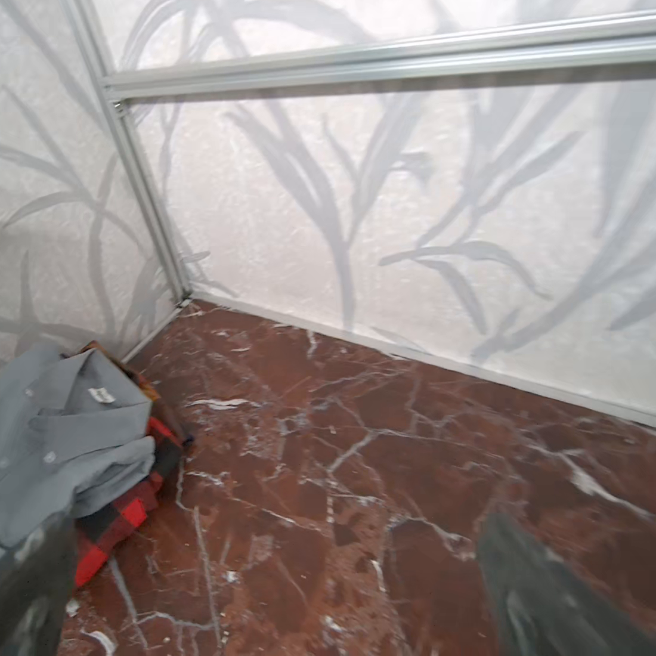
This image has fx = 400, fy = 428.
After going 40 centimeters forward, am I still short of the plaid shirt seen at (117, 525)?
=> no
left or right for the plaid shirt seen at (117, 525)
=> Left!
